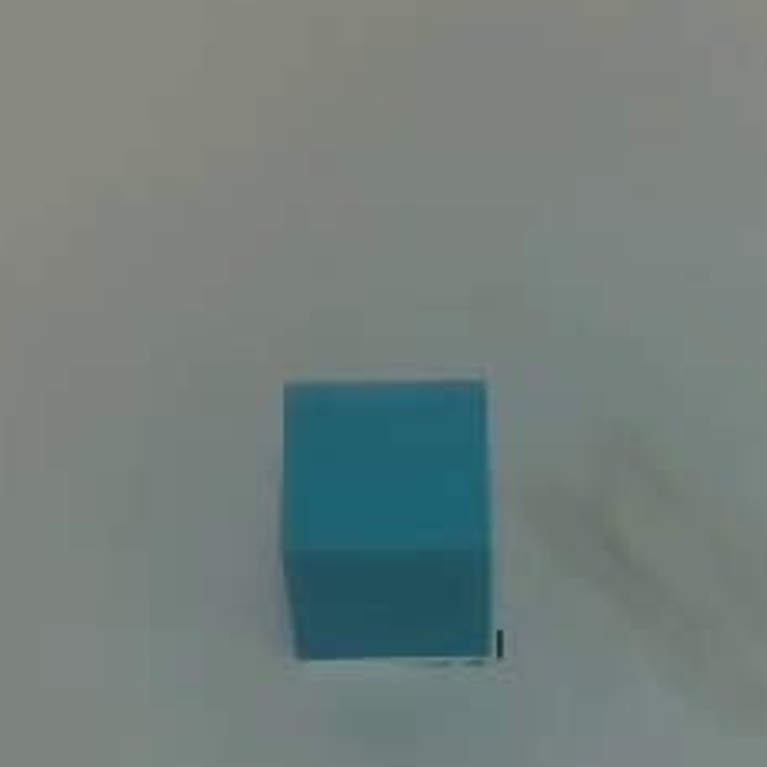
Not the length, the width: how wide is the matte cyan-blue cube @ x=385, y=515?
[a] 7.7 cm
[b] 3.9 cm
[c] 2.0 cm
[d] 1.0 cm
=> b
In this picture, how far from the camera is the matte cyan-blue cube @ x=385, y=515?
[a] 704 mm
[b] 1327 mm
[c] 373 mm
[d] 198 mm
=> c
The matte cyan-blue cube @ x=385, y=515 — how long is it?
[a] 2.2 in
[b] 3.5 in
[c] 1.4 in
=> a
